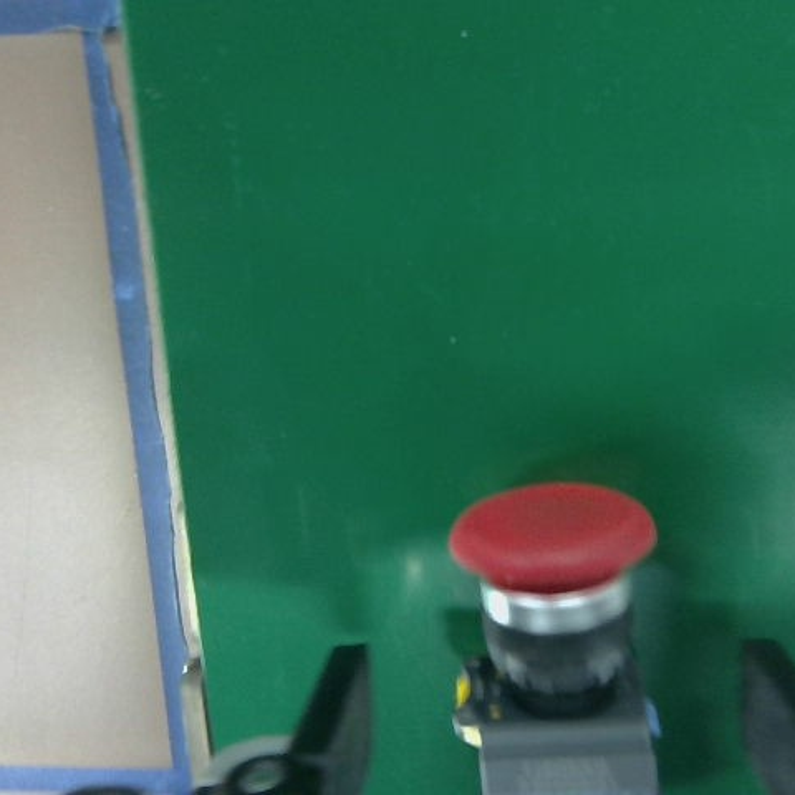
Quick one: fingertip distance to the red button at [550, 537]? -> About 1.5in.
